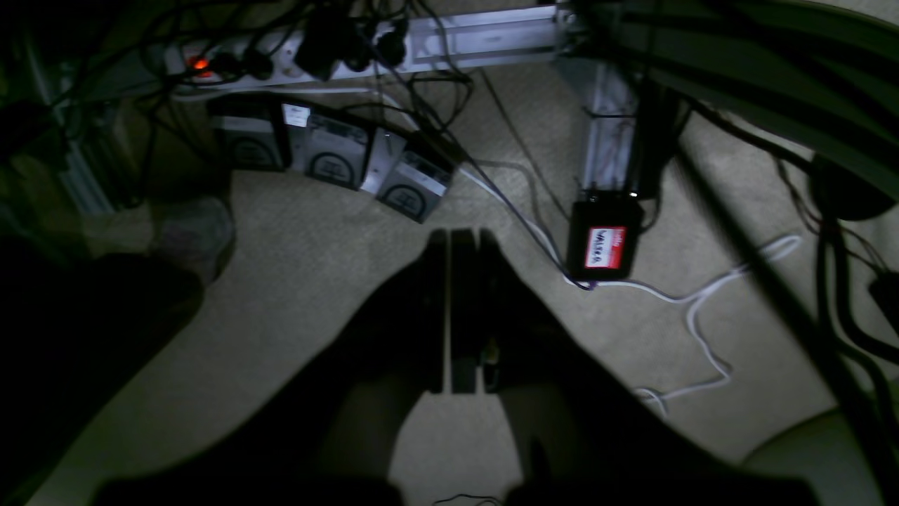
Prompt: If you average the pixel positions of the red name tag at <606, 242> and the power strip, is the result to the right or left of the red name tag at <606, 242>?
Response: left

Prompt: If you scanned the image starting at its left edge, which would you reach last, the power strip or the red name tag at <606, 242>?
Response: the red name tag

Prompt: If the photo is revealed on screen with a downward wipe, which of the red name tag at <606, 242> or the power strip shows up first?
Response: the power strip

Prompt: A horizontal line sweeps up the photo from the bottom edge. Which of the power strip or the red name tag at <606, 242> does it touch first?
Response: the red name tag

